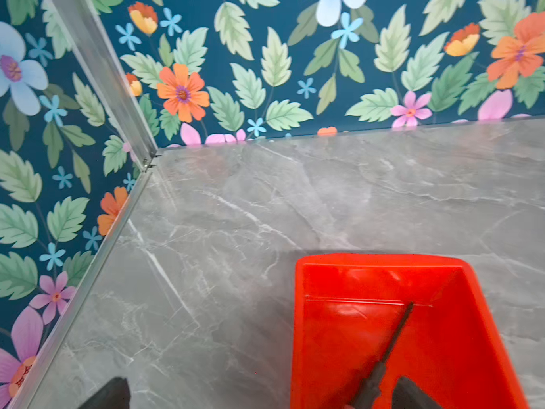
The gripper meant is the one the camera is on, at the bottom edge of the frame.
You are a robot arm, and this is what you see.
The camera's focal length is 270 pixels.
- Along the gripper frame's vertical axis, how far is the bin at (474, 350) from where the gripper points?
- 5.7 cm down
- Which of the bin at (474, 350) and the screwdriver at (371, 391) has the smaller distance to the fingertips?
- The screwdriver
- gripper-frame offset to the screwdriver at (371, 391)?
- 7.9 cm right, then 9.3 cm down, then 6.5 cm forward
